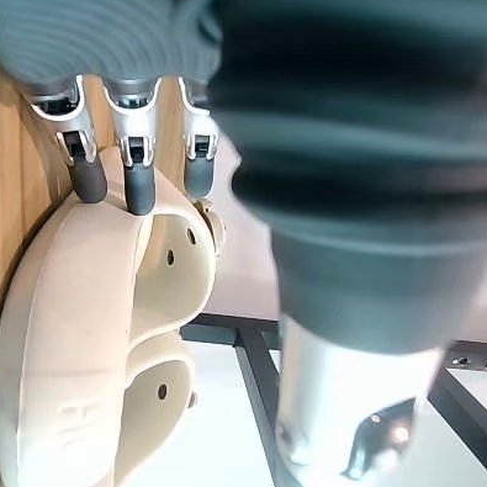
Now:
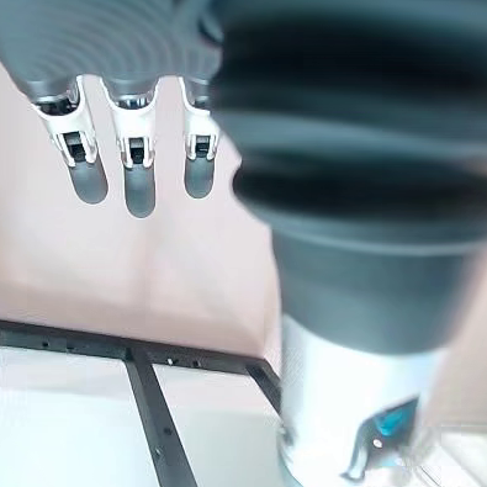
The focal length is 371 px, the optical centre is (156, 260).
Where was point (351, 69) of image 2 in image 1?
on the gripper
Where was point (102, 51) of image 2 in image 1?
on the gripper
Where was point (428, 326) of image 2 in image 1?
on the gripper
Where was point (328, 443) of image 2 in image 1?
on the gripper
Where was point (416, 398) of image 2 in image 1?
on the gripper
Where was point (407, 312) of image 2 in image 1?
on the gripper
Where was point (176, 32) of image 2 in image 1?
on the gripper
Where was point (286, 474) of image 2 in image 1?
on the gripper
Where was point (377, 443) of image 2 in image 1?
on the gripper
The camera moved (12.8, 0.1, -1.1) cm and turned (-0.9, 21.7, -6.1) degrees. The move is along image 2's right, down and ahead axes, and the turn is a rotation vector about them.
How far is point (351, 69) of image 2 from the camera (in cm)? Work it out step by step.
Match in image 1: it moves with the camera, so can't triangulate
Depth by eye ~ 3.9 cm
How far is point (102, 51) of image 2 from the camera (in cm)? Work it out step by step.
Match in image 1: it moves with the camera, so can't triangulate
Depth by eye ~ 6.1 cm
